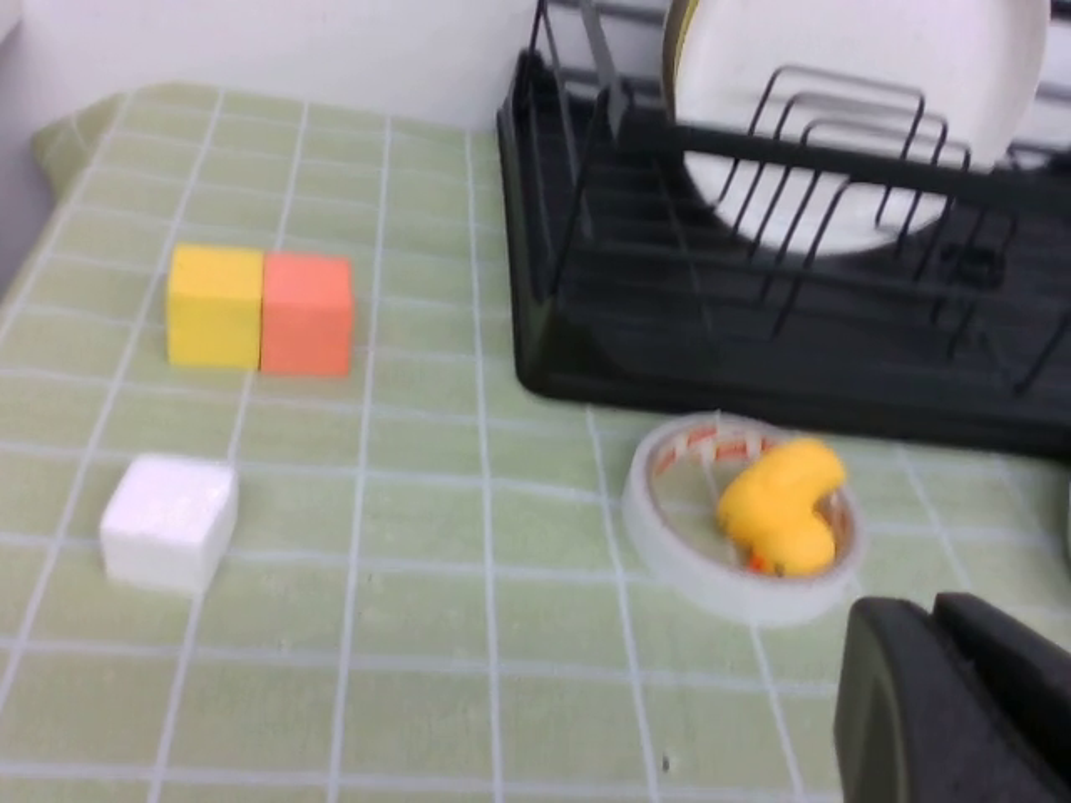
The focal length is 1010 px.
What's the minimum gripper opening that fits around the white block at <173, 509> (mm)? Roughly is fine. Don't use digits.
Forty-two millimetres.
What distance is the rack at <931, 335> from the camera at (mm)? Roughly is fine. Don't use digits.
Five hundred eleven millimetres.
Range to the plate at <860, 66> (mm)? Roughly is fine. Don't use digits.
Five hundred twenty-eight millimetres.
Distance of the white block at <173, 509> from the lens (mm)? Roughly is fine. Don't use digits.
Three hundred thirty-eight millimetres.
